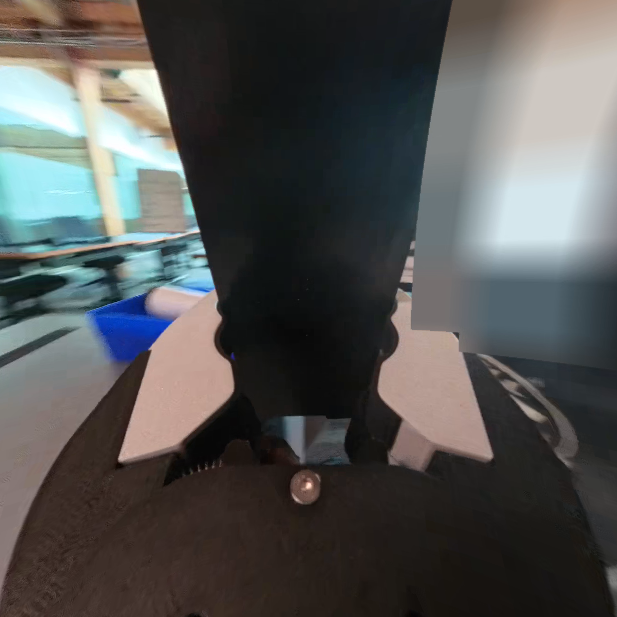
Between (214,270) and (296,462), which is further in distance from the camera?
(296,462)

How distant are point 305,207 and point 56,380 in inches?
23.30

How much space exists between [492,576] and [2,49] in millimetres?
6121

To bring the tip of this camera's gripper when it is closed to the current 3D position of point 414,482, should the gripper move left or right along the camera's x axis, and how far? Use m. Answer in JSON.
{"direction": "right", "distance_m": 0.021}

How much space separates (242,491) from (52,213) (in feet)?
20.906

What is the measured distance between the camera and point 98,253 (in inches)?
94.95

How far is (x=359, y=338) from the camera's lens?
0.111 meters

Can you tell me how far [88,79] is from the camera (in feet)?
11.590

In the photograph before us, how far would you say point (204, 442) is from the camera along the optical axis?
64mm

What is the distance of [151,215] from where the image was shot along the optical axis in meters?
1.405

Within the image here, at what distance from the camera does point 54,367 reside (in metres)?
0.488

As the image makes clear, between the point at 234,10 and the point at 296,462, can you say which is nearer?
the point at 234,10

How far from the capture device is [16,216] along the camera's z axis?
13.230ft

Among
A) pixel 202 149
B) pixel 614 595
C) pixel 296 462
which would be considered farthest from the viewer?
pixel 296 462

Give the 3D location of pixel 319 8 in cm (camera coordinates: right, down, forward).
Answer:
(0.2, -6.2, 5.3)

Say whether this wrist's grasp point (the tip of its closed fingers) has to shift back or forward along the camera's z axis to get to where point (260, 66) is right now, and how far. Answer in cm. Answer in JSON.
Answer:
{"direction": "back", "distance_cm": 8.5}

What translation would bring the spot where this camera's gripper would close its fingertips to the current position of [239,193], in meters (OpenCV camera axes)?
(-0.019, -0.024, -0.068)

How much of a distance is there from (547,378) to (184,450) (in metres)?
0.295

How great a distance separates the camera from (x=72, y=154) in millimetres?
4617

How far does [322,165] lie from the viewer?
0.071 m

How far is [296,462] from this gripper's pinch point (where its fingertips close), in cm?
18.2

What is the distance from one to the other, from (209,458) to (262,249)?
0.062 meters

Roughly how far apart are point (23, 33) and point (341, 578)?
232.76 inches

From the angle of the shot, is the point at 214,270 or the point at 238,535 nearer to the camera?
the point at 238,535

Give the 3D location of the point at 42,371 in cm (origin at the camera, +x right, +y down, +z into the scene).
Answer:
(-48.9, 11.5, 47.7)

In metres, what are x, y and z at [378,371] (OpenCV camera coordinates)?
(0.021, 0.019, 0.079)

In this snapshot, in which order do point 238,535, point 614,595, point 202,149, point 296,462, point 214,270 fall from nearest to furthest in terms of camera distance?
point 238,535, point 202,149, point 214,270, point 614,595, point 296,462
